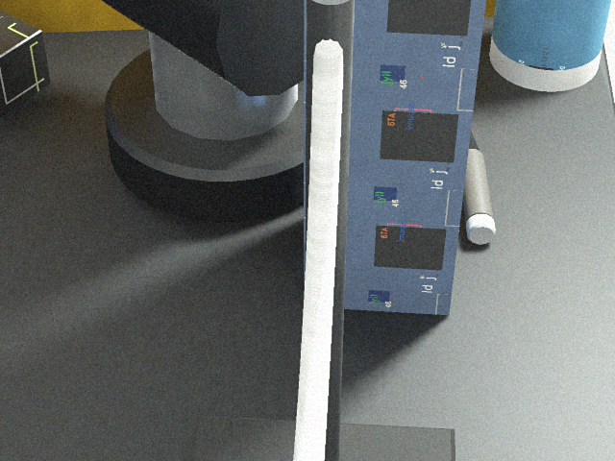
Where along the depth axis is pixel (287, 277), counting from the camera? around 24.8 inches
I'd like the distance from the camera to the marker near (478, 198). around 25.6 inches
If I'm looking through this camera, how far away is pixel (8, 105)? around 28.3 inches
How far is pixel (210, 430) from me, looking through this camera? around 21.4 inches
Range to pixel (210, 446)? around 21.2 inches
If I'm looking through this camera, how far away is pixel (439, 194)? around 22.0 inches
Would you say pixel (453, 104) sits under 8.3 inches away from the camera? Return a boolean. false
